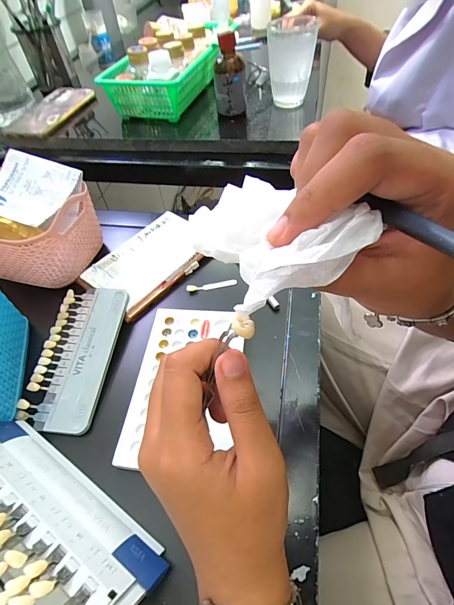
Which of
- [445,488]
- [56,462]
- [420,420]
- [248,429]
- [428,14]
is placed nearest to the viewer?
[248,429]

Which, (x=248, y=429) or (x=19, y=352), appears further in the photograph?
(x=19, y=352)

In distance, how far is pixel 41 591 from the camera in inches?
6.82

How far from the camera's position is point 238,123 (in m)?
0.47

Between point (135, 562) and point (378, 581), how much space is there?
23.6 cm

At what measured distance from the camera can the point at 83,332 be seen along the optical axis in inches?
13.06

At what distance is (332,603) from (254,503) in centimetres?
25.7

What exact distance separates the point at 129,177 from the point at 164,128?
99mm

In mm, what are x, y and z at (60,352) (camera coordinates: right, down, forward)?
(-162, 49, 324)

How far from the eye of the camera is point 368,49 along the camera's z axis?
27.38 inches

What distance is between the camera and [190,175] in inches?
17.88

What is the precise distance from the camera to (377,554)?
1.067ft

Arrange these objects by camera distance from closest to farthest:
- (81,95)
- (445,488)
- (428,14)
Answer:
(445,488) → (428,14) → (81,95)

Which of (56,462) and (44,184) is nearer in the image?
(56,462)

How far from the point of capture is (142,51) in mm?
475

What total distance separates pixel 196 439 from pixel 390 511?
33.3cm

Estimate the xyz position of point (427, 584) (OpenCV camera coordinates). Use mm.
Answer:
(176, 247, 293)

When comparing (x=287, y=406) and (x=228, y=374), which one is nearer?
(x=228, y=374)

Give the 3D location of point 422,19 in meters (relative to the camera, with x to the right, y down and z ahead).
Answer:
(0.277, -0.402, 0.475)

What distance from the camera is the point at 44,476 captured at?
0.795 feet

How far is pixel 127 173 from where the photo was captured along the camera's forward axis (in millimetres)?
468

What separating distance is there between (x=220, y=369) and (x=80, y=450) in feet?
0.65

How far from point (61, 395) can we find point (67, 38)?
91.2 cm
